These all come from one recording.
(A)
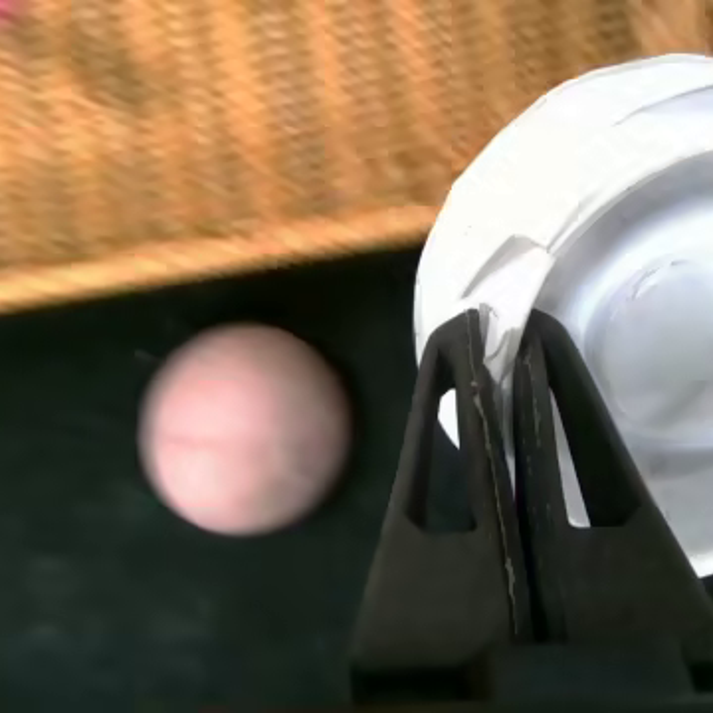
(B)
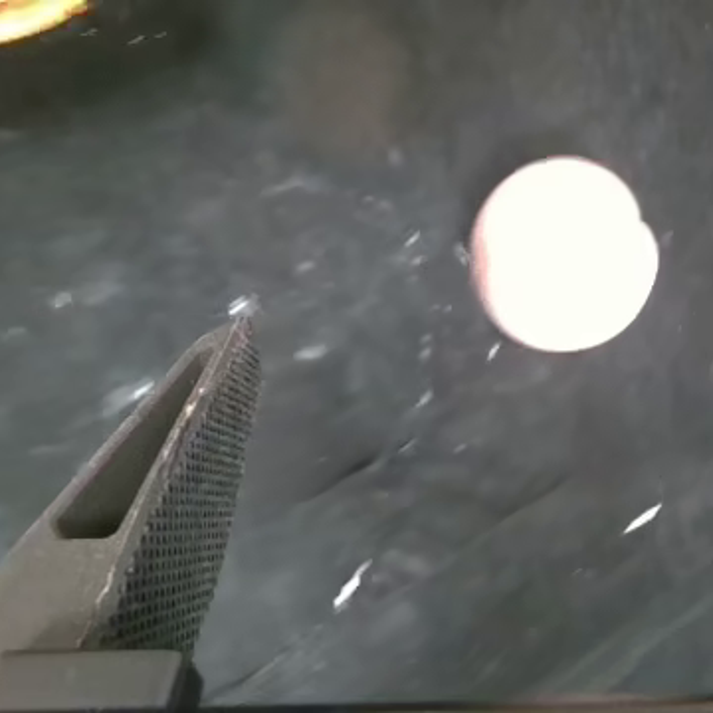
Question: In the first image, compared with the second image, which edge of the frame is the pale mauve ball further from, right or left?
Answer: Right.

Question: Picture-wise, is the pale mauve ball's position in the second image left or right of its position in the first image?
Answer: Right.

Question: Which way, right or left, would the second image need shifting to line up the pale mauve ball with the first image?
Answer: Left.

